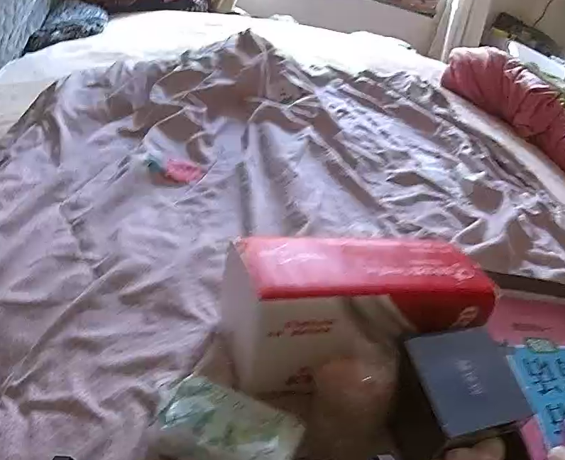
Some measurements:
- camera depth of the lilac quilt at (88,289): 30 centimetres
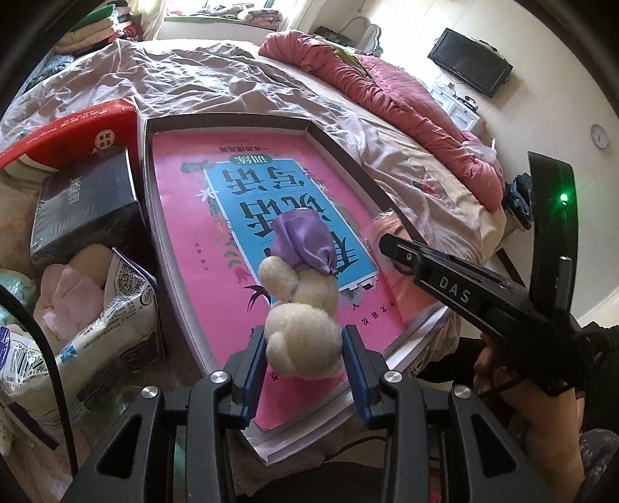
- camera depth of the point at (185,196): 17 centimetres
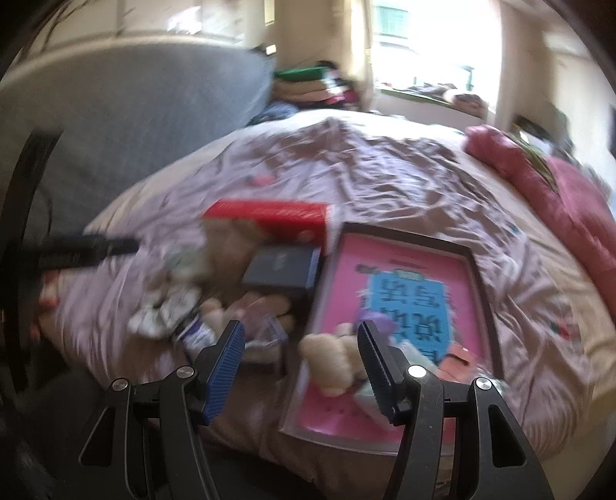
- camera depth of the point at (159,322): 23 centimetres
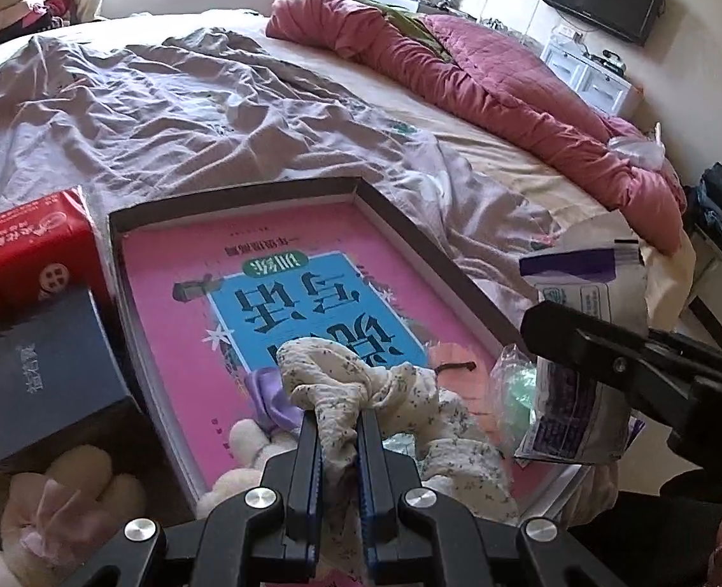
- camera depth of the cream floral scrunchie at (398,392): 12 centimetres
